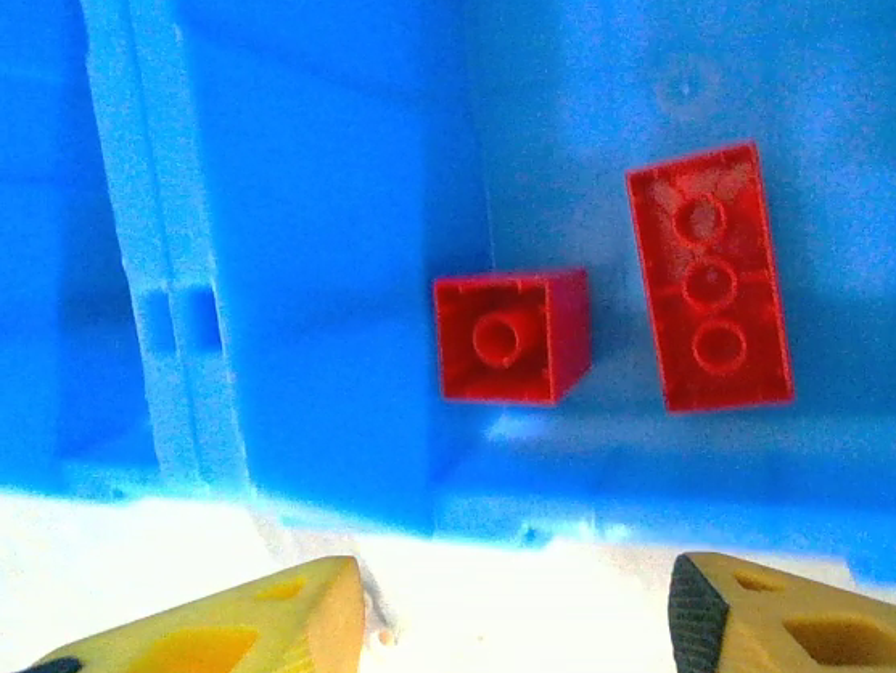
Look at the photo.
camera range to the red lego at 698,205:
16 centimetres
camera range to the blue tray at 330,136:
13 centimetres
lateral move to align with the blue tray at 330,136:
4 centimetres left
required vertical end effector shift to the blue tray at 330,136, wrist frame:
5 centimetres up
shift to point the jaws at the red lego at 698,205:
5 centimetres right; 3 centimetres up
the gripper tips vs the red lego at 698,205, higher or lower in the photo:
lower
